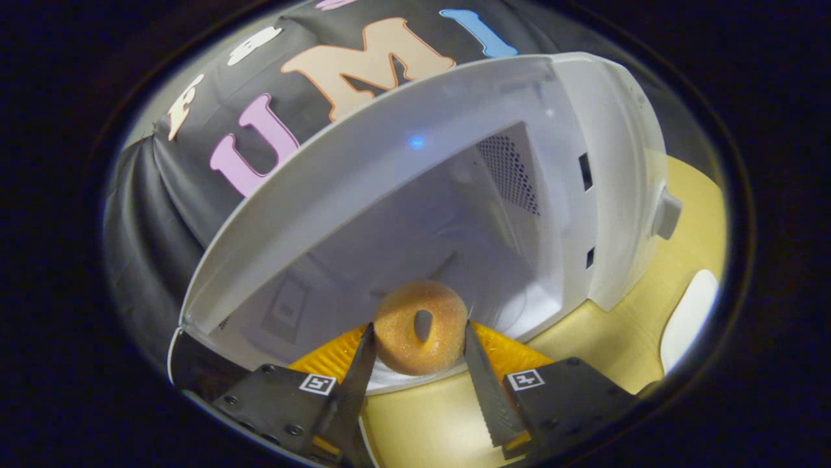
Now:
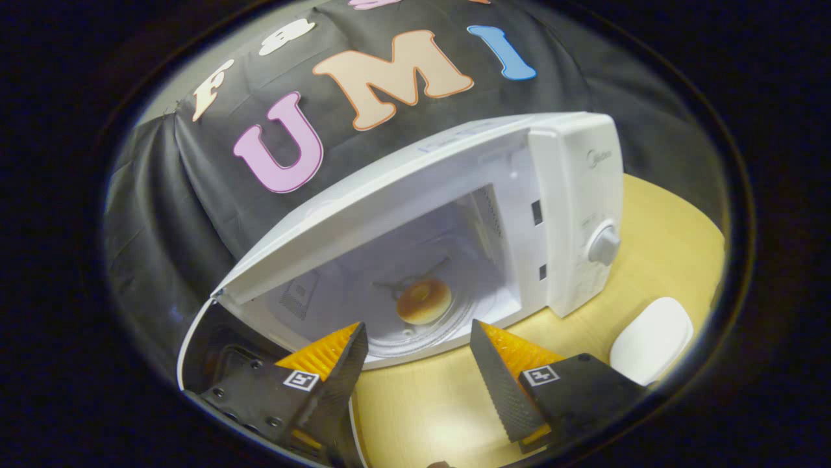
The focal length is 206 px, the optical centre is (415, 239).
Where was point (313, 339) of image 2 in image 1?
hidden
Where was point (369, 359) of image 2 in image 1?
[377, 386]
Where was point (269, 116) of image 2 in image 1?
[240, 122]
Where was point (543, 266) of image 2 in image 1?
[591, 250]
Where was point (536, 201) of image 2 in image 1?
[583, 155]
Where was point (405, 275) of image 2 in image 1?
[408, 280]
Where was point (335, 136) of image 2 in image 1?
[311, 132]
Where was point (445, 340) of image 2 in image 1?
hidden
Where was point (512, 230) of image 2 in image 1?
[557, 199]
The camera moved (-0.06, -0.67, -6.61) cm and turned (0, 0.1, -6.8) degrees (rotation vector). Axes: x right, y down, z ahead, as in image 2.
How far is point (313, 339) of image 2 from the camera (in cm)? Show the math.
Same point in image 1: hidden, so can't triangulate
Depth by eye ≈ 22.1 cm
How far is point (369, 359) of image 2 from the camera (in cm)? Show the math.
Same point in image 1: (377, 386)
Lens distortion: too large to triangulate
Depth by eye ≈ 24.7 cm
